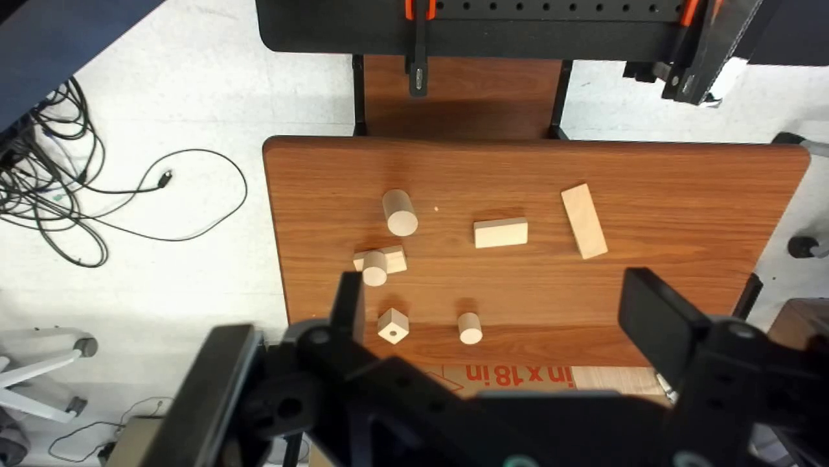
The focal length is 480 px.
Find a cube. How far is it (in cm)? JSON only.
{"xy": [394, 326], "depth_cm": 62.6}
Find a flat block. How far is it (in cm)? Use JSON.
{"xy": [500, 233], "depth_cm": 55.5}
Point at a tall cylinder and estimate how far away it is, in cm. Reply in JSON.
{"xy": [401, 213], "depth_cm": 49.6}
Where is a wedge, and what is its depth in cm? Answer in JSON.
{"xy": [585, 220], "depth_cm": 54.6}
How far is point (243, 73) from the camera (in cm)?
120.4
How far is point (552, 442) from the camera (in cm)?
8.3
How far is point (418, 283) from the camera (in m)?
0.613
